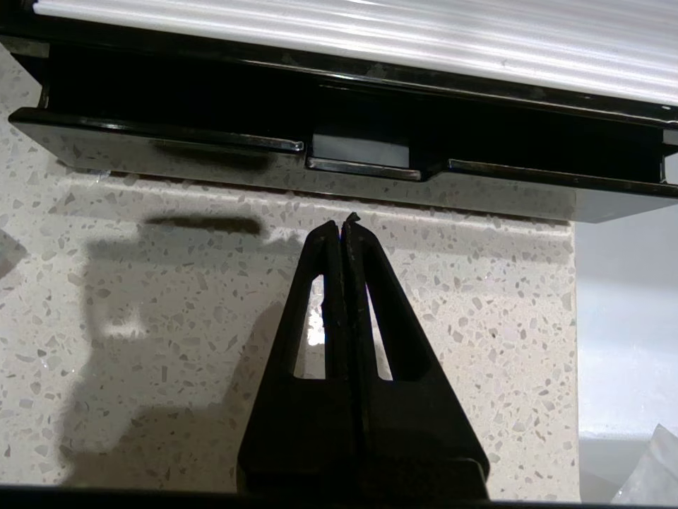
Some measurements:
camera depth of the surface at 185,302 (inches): 7
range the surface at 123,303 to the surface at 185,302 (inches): 1
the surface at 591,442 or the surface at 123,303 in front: surface at 123,303
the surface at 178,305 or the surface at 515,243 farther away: surface at 515,243
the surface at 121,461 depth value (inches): 6
